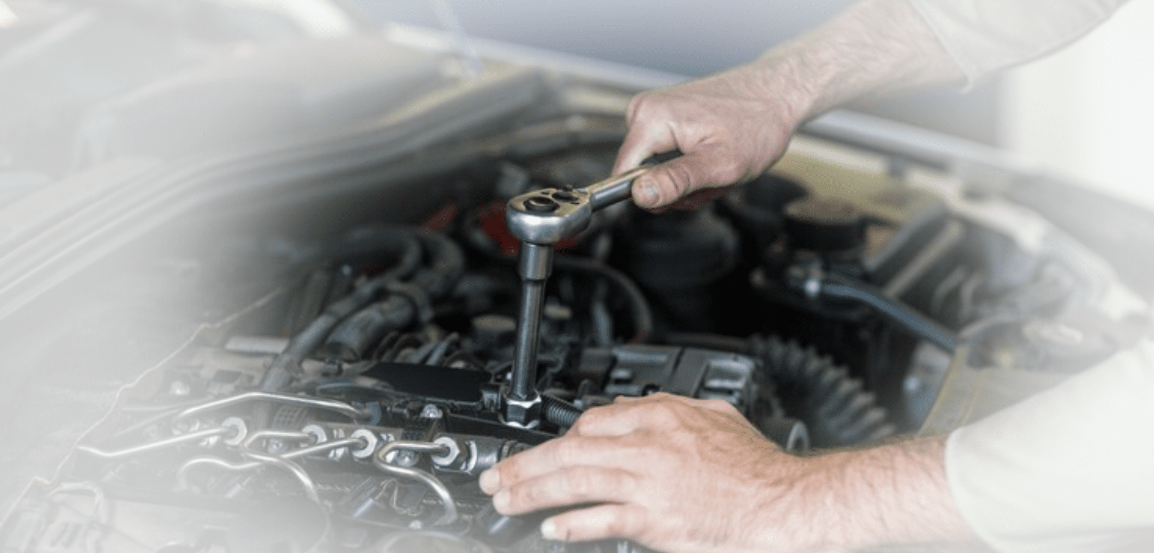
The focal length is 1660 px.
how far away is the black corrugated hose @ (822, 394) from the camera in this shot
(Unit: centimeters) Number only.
131.2
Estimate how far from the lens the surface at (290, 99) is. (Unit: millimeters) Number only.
1430
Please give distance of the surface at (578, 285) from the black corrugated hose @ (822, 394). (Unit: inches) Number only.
9.1
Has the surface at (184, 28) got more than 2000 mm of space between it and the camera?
no
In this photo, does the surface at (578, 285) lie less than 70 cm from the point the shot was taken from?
no
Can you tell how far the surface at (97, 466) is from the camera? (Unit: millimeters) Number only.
1004
